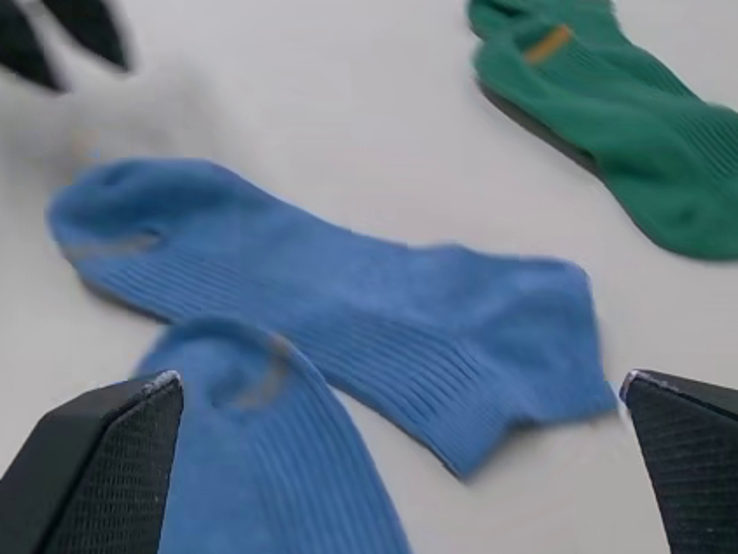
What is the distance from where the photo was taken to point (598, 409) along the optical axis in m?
0.216

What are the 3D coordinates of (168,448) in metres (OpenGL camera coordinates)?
(-0.029, -0.025, -0.096)

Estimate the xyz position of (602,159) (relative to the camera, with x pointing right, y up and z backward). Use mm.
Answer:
(110, 54, -328)

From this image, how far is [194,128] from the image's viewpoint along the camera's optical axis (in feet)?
1.180

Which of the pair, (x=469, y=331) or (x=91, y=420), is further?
(x=469, y=331)

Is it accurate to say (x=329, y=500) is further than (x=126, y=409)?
Yes

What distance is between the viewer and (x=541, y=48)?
16.32 inches

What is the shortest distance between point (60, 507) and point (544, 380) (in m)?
0.186

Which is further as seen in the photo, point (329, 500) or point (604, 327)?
point (604, 327)

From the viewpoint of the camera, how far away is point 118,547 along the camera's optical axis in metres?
0.073

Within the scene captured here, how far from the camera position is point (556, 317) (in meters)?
0.247

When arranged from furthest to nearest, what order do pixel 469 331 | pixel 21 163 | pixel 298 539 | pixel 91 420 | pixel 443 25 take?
pixel 443 25, pixel 21 163, pixel 469 331, pixel 298 539, pixel 91 420

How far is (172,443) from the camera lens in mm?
98

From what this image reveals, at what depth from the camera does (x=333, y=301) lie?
25.8 centimetres

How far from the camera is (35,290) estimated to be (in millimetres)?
269

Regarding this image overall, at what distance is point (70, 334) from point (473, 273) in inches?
6.07

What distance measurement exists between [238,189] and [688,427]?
247 mm

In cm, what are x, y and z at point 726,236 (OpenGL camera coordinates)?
(14.9, 1.6, -28.9)

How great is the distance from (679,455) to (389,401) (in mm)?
138

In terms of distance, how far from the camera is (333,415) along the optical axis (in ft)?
0.700

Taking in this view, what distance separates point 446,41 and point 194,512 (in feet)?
1.132

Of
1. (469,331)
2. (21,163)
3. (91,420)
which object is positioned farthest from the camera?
(21,163)

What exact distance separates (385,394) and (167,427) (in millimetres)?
131
